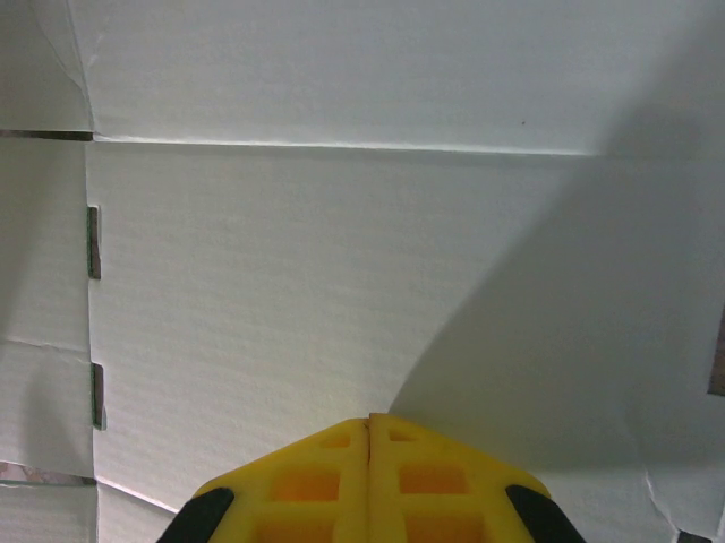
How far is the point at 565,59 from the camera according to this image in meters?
0.074

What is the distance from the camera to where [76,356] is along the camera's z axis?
0.127 metres

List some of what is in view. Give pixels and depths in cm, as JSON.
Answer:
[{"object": "card", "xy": [341, 260], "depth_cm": 9.3}]

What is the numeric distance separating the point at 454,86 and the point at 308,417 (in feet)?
0.251

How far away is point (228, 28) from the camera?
0.096m

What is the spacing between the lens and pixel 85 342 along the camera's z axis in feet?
0.410

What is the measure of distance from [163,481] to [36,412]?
0.052m

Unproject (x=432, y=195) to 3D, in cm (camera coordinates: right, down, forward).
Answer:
(1.3, -1.5, 8.4)

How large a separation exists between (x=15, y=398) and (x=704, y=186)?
0.188 metres

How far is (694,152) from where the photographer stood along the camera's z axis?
0.069 m

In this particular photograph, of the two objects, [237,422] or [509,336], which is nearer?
[509,336]

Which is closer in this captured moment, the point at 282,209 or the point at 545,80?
the point at 545,80

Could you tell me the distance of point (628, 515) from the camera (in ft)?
0.259

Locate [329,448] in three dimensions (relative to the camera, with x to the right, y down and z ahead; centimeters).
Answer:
(-0.6, 3.1, 7.7)

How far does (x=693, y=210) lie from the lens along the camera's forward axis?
70mm

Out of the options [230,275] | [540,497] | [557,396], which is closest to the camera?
[540,497]

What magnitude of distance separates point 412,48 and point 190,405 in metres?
0.098

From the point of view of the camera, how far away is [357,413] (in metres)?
0.097
